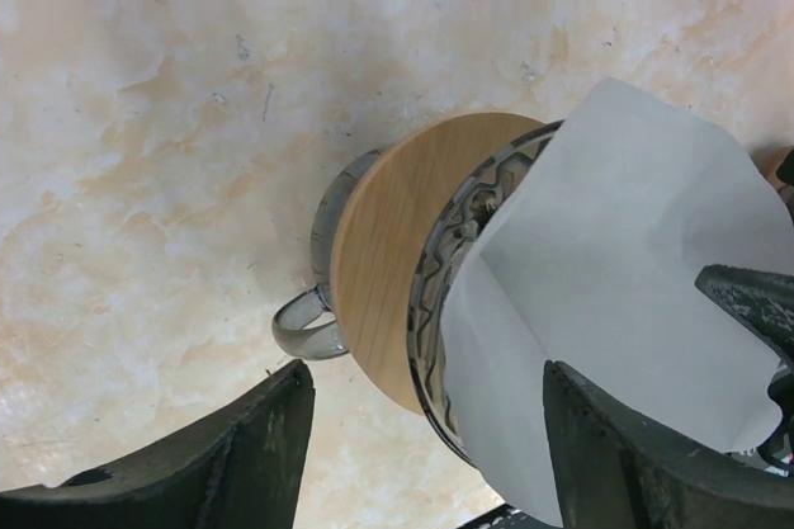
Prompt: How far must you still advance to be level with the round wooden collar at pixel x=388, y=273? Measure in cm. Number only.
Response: 5.2

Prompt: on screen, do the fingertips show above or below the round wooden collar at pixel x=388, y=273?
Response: below

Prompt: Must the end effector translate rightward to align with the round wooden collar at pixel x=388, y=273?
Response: no

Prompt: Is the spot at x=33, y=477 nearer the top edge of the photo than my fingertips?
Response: no

